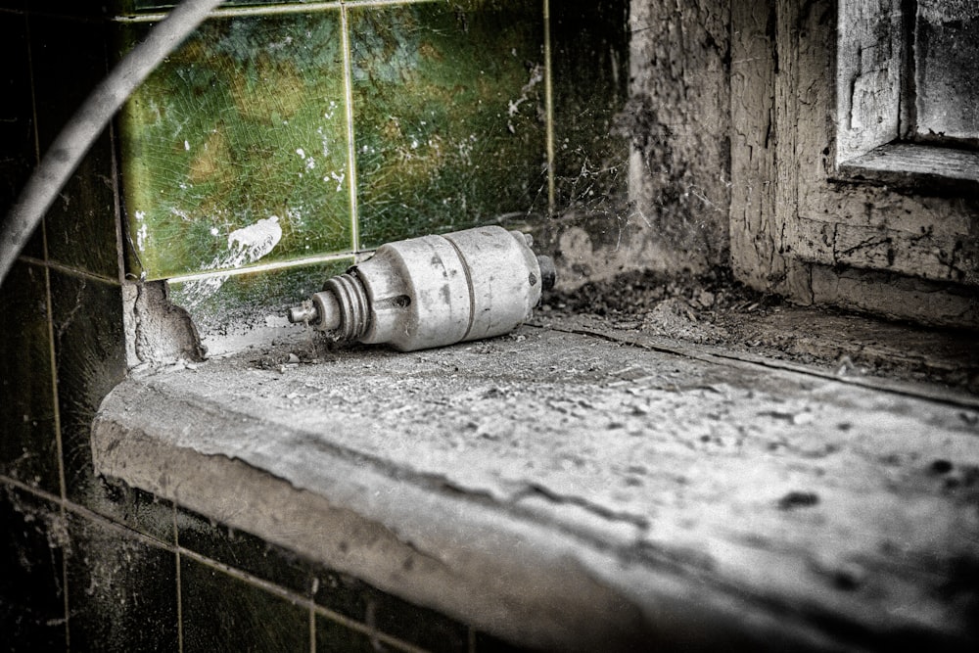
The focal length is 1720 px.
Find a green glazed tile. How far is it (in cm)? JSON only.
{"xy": [239, 147], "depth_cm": 106.5}
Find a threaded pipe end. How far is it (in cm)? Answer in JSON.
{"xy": [349, 305], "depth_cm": 104.9}
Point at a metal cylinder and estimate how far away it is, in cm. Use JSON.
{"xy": [435, 291], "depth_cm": 105.6}
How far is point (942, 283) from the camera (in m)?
1.072
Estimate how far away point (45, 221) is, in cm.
109.8
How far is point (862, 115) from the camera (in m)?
1.100
